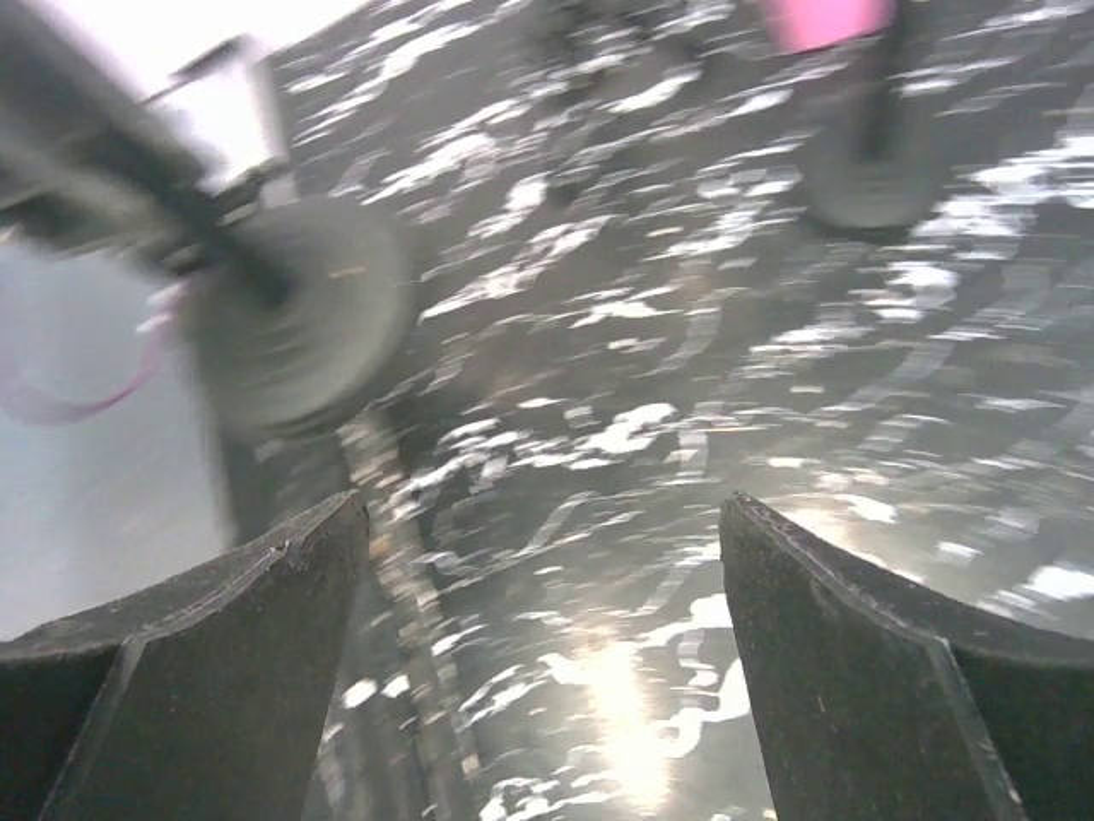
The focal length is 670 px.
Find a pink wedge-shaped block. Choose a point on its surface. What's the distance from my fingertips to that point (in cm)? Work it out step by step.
Where the fingertips would meet: pixel (541, 506), depth ≈ 14.9 cm
Pink wedge-shaped block: pixel (804, 24), depth ≈ 48.1 cm
Ahead = object depth − fingertip depth = 48.1 − 14.9 = 33.2 cm
Right of the fingertips ≈ 18.7 cm
Down from the fingertips ≈ -30.4 cm
Total distance = √(ahead² + right² + down²) = √(33.2² + 18.7² + (-30.4)²) = 48.7 cm
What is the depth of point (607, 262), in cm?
49.6
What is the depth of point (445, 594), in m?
0.46
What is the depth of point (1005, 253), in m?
0.41
